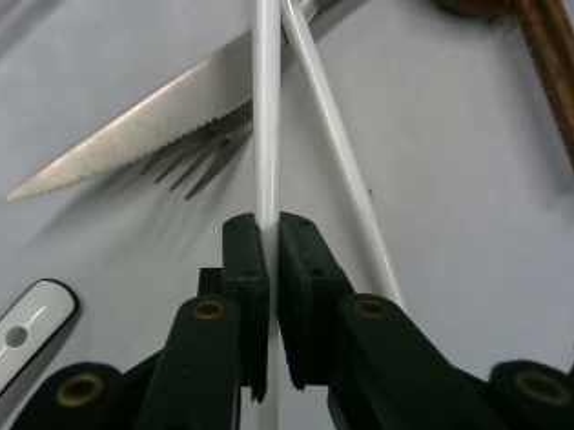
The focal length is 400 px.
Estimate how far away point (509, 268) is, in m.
0.152
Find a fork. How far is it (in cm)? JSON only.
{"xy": [217, 139], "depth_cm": 14.9}
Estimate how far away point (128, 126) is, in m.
0.130
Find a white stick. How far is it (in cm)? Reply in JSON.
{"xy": [299, 42], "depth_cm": 11.5}
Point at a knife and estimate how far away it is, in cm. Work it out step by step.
Location: (210, 90)
Opposite edges: (126, 112), (151, 152)
Span in pixels = √((151 − 126)² + (152 − 112)²) = 47 px
Physical span ≈ 1.6 cm
Distance = focal length × physical span / span in pixels = 400 × 1.6 / 47 = 13.6 cm
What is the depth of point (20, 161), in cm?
14.3
